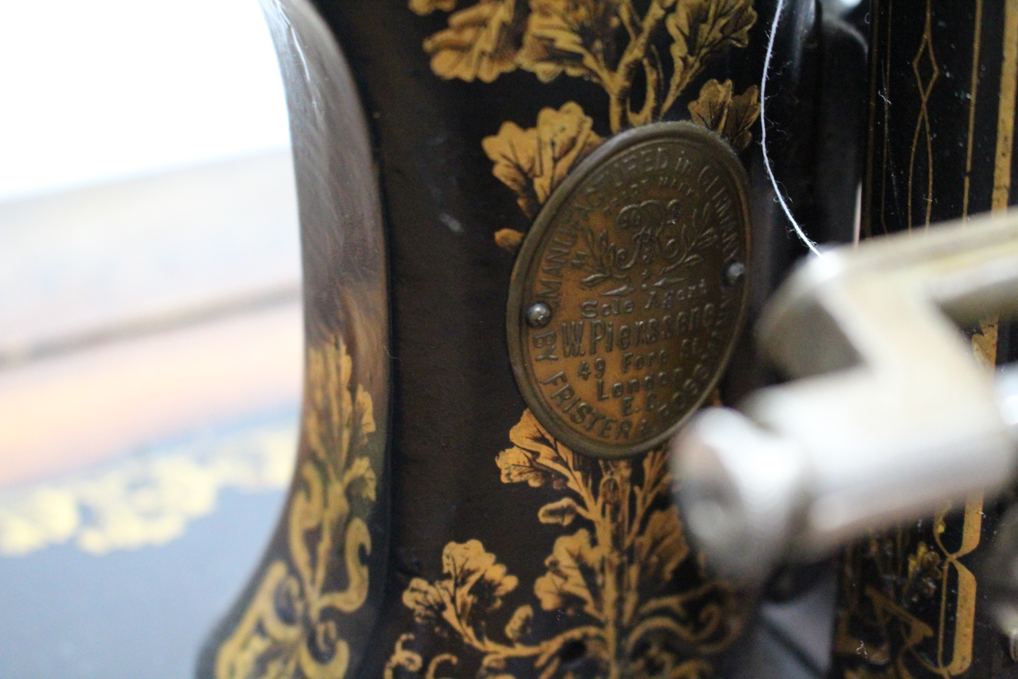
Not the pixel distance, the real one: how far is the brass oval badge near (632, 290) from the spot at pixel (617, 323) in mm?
approx. 5mm

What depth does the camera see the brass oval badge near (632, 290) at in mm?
approx. 216mm

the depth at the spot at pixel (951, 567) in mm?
approx. 227mm

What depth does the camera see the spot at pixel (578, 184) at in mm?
approx. 208mm

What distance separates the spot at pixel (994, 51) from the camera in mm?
approx. 203mm

